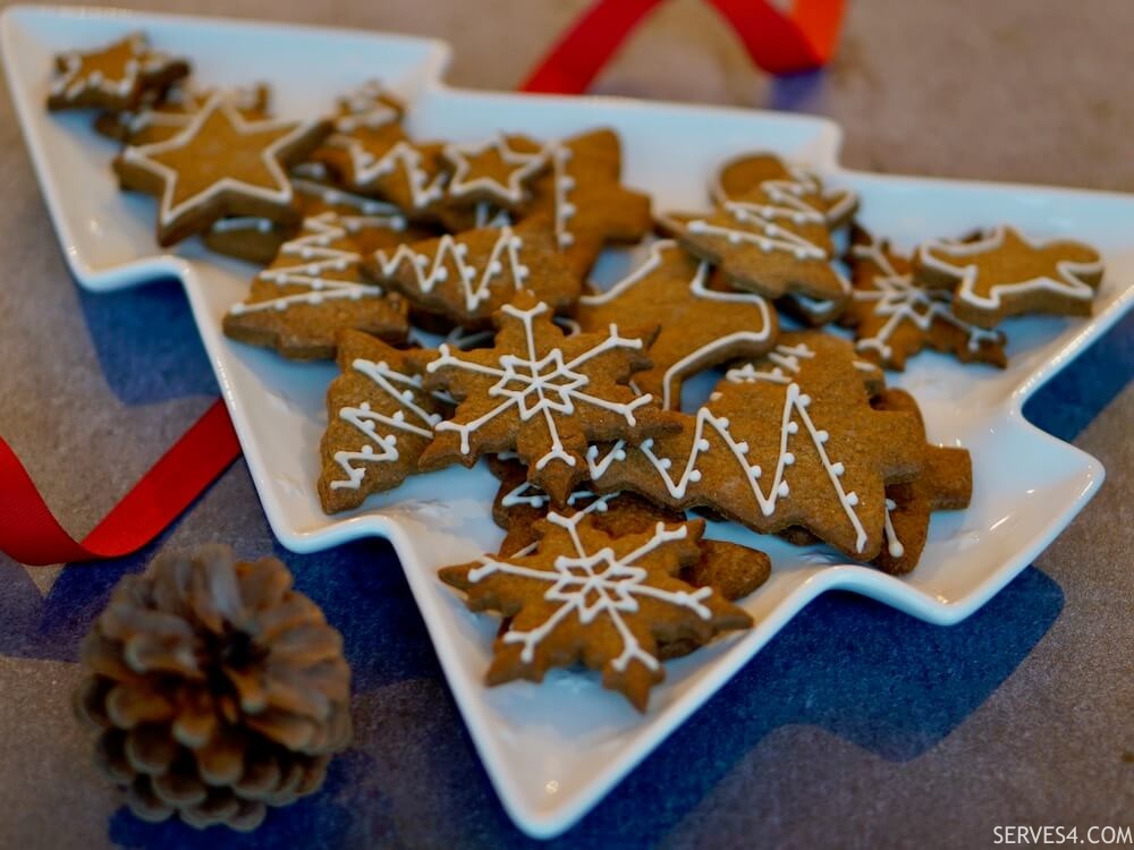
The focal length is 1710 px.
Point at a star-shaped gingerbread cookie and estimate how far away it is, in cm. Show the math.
Position in the image: (597, 603)
Edge pixels: (447, 583), (742, 610)
Apparent span = sqrt((742 - 447)**2 + (610 - 583)**2) = 296 px
Physical span ~ 6.6 cm
Distance = focal length * physical span / apparent span = 1710 * 6.6 / 296 = 38.1 cm
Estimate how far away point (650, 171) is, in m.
0.508
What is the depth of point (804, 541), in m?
0.409
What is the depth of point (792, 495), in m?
0.405
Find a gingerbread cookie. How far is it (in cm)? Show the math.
Position in the image: (780, 450)
Edge pixels: (587, 461), (923, 441)
Apparent span = sqrt((923 - 587)**2 + (461 - 441)**2) = 337 px
Physical span ~ 8.1 cm
Distance = focal length * physical span / apparent span = 1710 * 8.1 / 337 = 41.1 cm
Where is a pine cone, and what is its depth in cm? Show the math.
Position in the image: (214, 690)
Edge pixels: (171, 554), (255, 826)
Apparent span = sqrt((255 - 171)**2 + (826 - 554)**2) = 285 px
Physical span ~ 5.9 cm
Distance = focal length * physical span / apparent span = 1710 * 5.9 / 285 = 35.4 cm
